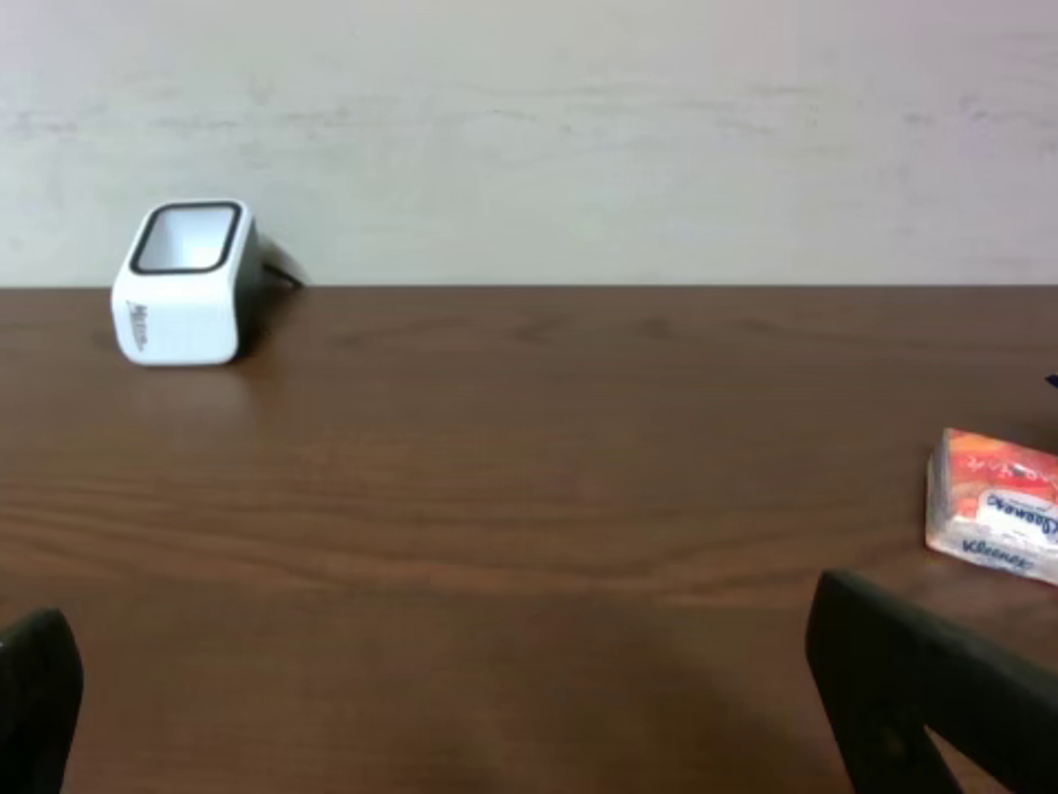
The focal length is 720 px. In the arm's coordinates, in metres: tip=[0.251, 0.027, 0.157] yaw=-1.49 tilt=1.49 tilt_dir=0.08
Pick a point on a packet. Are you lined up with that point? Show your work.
Packet: pixel (1006, 521)
Where the gripper would land if it went straight down: below the image
Error right in the image: about 0.246 m
Error up in the image: about 0.178 m
Image right, in the arm's axes = (cos(yaw), sin(yaw)) = (cos(-1.49), sin(-1.49)) = (0.081, -0.997)
Image up, in the arm's axes = (-sin(yaw), cos(yaw)) = (0.997, 0.081)
Move = error right * image right + error up * image up = 0.246 * (0.081, -0.997) + 0.178 * (0.997, 0.081) = (0.197, -0.231) m
Target = tip + move = (0.251, 0.027) + (0.197, -0.231) = (0.448, -0.204) m
Distance to move = sqrt(0.197^2 + (-0.231)^2) = 0.304 m
Lined up (within 0.02 m)? 0.304 >= 0.02, so no
